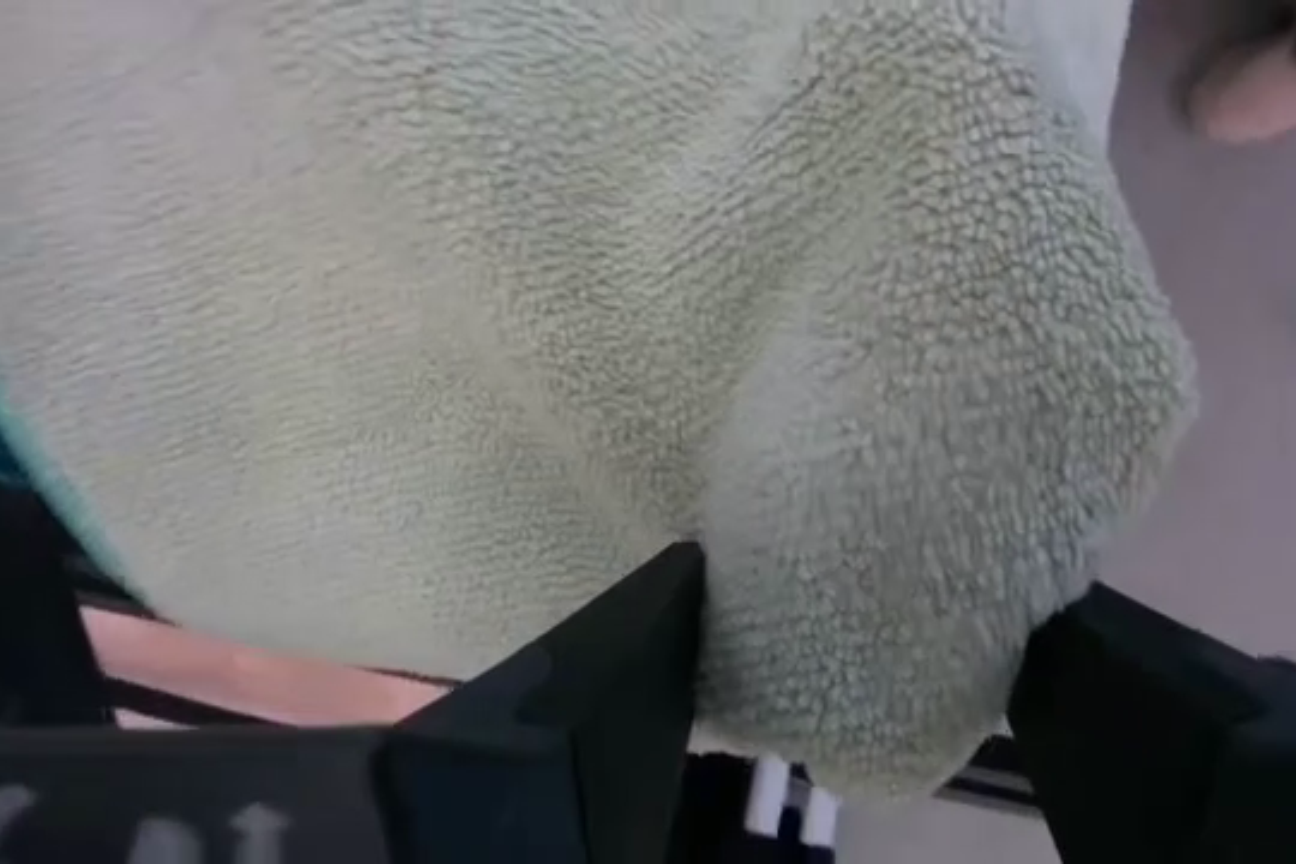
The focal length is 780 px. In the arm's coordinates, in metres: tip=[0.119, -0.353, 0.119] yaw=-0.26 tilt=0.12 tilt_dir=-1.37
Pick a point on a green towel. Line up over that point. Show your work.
Green towel: at (591, 361)
Where the gripper would land: (837, 575)
Offset right in the picture ≈ -0.033 m
Offset up in the picture ≈ 0.027 m
Picture right, in the arm's axes = (cos(yaw), sin(yaw)) = (cos(-0.26), sin(-0.26)) = (0.966, -0.257)
Picture up, in the arm's axes = (-sin(yaw), cos(yaw)) = (0.257, 0.966)
Move = offset right × picture right + offset up × picture up = -0.033 × (0.966, -0.257) + 0.027 × (0.257, 0.966) = (-0.025, 0.035) m
Target = tip + move = (0.119, -0.353) + (-0.025, 0.035) = (0.094, -0.318) m
Length of the move = √((-0.025)² + 0.035²) = 0.043 m
Lined up to begin with (within 0.02 m)? 0.043 ≥ 0.02, so no
